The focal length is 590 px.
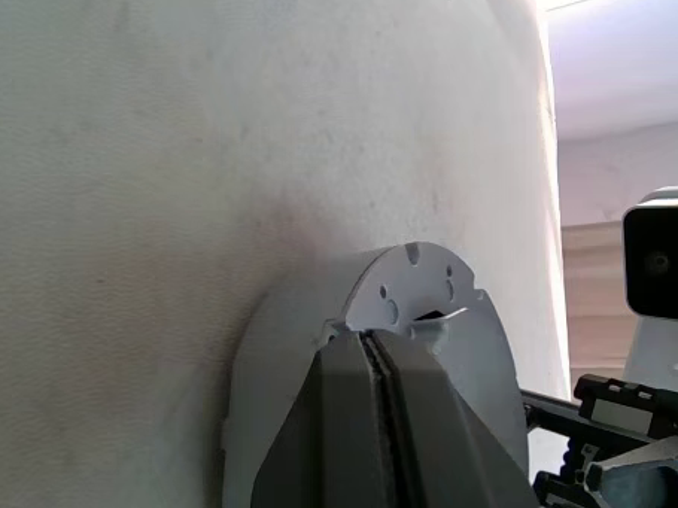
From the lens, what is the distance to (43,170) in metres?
0.090

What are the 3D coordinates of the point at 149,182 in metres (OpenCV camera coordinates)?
(-0.036, -0.014, 0.111)

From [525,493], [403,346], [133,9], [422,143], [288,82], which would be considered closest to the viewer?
[525,493]

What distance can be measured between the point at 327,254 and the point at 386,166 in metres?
0.059

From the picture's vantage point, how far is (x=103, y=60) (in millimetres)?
104

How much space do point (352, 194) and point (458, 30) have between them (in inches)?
7.02

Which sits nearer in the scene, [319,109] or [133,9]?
[133,9]

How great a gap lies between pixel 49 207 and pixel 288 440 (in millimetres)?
54

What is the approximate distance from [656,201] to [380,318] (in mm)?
112

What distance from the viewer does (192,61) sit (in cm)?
12.7

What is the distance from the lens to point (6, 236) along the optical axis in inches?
3.26

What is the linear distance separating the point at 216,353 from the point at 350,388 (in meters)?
0.058

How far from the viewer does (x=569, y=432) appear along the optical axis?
0.620 ft

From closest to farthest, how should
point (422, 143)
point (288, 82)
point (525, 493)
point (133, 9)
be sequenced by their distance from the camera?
point (525, 493) < point (133, 9) < point (288, 82) < point (422, 143)

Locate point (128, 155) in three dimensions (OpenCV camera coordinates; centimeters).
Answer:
(-3.9, -1.8, 10.7)

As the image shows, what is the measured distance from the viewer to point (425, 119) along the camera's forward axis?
0.858 ft

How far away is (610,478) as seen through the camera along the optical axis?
13.3cm

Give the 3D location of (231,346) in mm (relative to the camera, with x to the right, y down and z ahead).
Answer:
(-24, 21, 128)

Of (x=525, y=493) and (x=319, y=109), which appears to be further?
(x=319, y=109)

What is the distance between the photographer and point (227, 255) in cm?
13.0

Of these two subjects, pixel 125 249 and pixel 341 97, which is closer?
pixel 125 249

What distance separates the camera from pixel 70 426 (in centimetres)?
8.9

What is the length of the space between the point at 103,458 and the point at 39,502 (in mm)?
13
